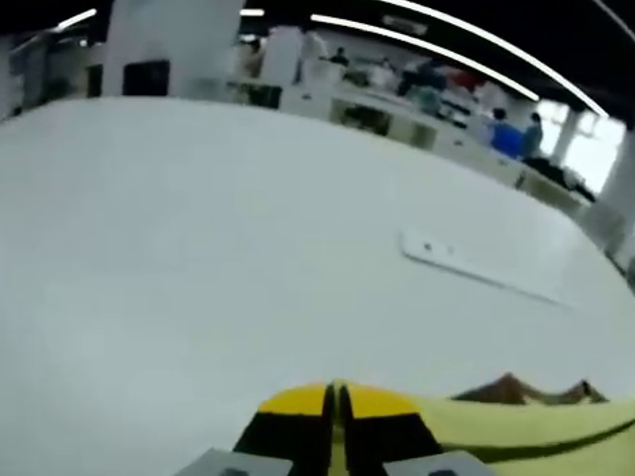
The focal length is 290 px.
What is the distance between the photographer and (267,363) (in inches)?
5.99

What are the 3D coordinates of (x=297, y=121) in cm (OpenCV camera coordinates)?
(-5.7, -31.5, 73.9)

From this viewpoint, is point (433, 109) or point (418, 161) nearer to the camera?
point (418, 161)

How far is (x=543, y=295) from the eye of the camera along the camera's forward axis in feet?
0.900

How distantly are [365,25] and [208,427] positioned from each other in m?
6.339

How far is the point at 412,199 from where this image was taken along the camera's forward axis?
42.0cm

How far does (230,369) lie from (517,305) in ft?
0.923

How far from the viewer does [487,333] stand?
205 millimetres

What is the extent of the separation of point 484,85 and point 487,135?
384.2cm

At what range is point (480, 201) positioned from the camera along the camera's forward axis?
0.519m

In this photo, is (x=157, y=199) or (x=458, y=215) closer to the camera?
(x=157, y=199)

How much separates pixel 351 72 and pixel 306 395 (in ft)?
19.345

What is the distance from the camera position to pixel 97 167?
326 millimetres

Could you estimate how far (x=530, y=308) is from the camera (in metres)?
0.249

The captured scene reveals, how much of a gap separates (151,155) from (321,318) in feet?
1.224

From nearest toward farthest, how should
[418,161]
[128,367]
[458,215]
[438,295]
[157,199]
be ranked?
[128,367]
[438,295]
[157,199]
[458,215]
[418,161]

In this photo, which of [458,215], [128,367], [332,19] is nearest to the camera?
[128,367]

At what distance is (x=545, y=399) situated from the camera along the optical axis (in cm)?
14.4

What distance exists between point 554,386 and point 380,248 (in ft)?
0.709

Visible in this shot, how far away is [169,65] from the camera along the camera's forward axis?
173.7 centimetres

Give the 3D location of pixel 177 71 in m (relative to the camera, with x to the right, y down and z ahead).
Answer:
(-1.141, -1.368, 1.864)

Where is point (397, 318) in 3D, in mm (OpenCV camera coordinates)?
(60, 60, 203)
